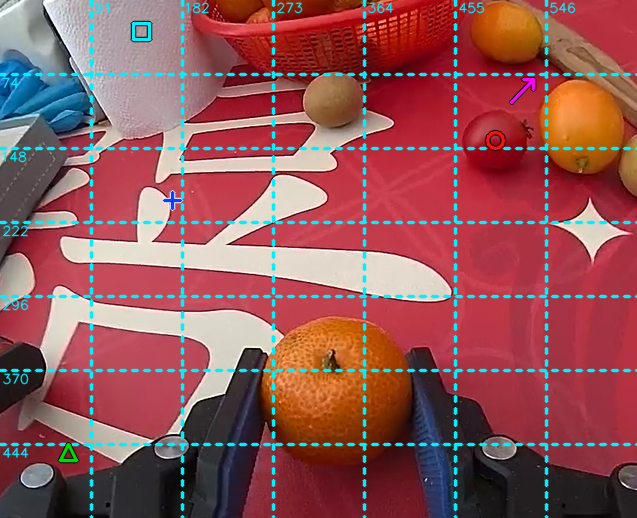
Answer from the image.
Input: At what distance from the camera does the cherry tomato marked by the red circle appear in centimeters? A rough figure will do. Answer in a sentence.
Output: The depth at the cherry tomato marked by the red circle is 15 centimeters.
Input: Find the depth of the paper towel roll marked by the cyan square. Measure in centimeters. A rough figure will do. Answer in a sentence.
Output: From the lens, the paper towel roll marked by the cyan square is about 20 centimeters away.
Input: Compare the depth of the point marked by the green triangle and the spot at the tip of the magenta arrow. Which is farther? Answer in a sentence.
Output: Comparing how far the point marked by the green triangle and the spot at the tip of the magenta arrow are from the camera, the farther is the spot at the tip of the magenta arrow.
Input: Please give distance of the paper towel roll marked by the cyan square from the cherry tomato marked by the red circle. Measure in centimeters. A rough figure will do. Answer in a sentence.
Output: The segment joining the paper towel roll marked by the cyan square and the cherry tomato marked by the red circle has a length of 18 centimeters.
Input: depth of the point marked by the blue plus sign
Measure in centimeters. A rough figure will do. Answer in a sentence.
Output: The point marked by the blue plus sign has a depth from the camera of 20 centimeters.
